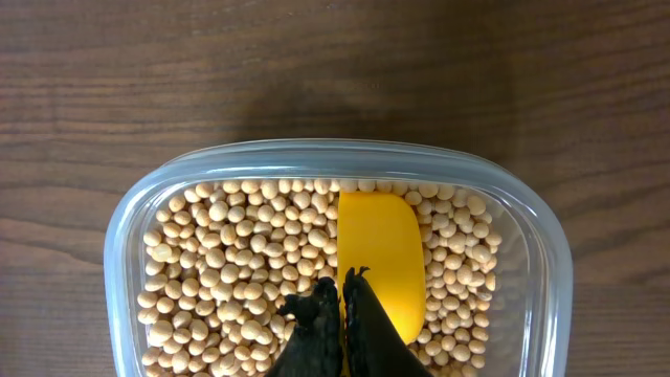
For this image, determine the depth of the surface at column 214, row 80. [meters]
0.179 m
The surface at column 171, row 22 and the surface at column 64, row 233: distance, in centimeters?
14.0 cm
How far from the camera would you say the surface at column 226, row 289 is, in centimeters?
12.7 cm
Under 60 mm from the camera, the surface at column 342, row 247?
nope
